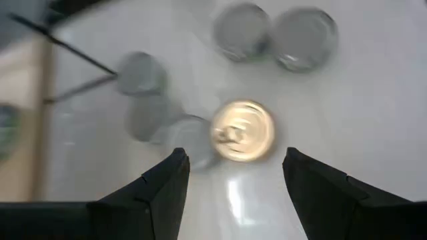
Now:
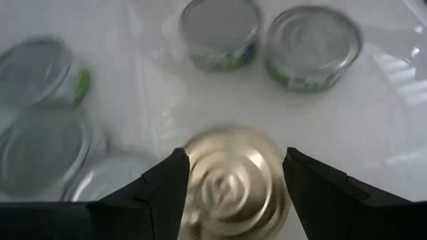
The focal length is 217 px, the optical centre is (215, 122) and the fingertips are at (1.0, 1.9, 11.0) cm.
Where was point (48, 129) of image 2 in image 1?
[150, 106]
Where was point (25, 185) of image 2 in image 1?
[143, 134]
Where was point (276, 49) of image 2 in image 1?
[279, 43]
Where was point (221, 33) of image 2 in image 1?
[240, 38]
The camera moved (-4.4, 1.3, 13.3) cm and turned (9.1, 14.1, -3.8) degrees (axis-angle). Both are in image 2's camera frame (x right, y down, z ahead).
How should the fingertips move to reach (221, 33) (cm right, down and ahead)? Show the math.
In image 1: (240, 38)
Lens distortion: small
With the camera's turn undone = (240, 38) rotated by (-9.1, -14.1, 3.8) degrees = (191, 76)
Parallax in y = 76 - 33 = 43 px
Pixels from centre = 76 - 122 = -46 px
Depth = (focal length * move down - pixels from centre * move ahead) / parallax = (217 * 1.3 - (-46) * 13.3) / 43 = (282.1 - (-611.8)) / 43 = 893.9 / 43 = 20.8 cm
Right of the camera = (x - centre x) * depth / focal length = (221 - 215) * 20.8 / 217 = 0.6 cm
Down from the camera = (y - centre y) * depth / focal length = (33 - 122) * 20.8 / 217 = -8.5 cm
From the fingertips = (right, down, depth) - fingertips = (0.6, -8.5, 20.8) - (1.0, 1.9, 11.0) = (-0.4, -10.4, 9.8) cm
Between the fingers? no
